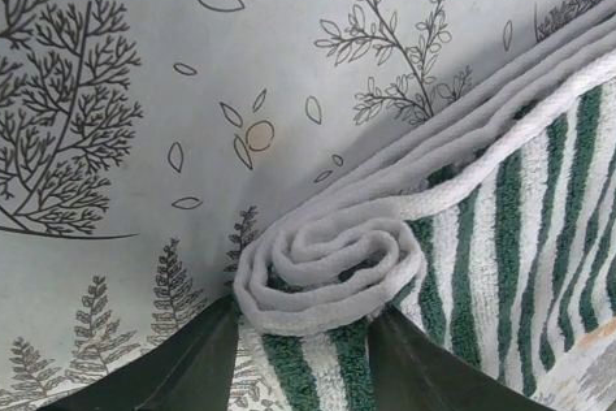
Prompt: Relative to where the hand is now, is the striped towel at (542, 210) left or right?
Response: From what I can see, right.

Prompt: how much further forward from fingertips to the striped towel
Response: About 38 mm, forward only.

